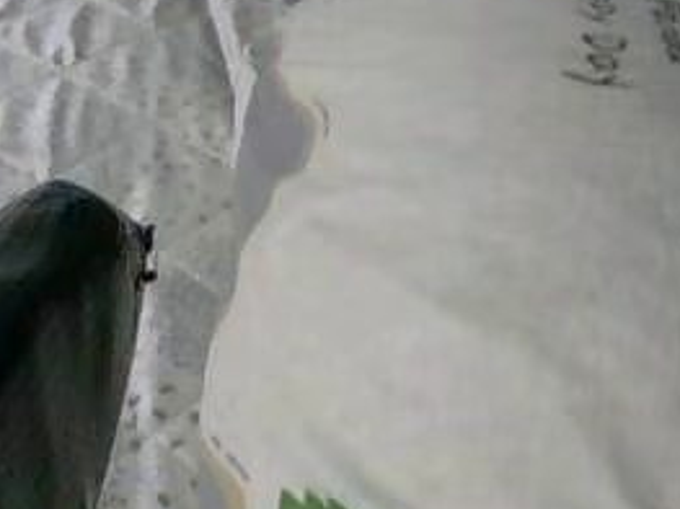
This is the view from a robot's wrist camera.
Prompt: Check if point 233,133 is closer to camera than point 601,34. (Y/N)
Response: N

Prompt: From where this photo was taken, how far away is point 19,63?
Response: 788 mm

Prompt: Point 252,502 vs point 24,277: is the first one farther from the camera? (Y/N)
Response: Y

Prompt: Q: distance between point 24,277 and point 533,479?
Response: 278 mm

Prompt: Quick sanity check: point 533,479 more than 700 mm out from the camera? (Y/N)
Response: N

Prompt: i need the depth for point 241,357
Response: 437 mm

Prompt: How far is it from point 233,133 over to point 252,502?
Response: 388 mm

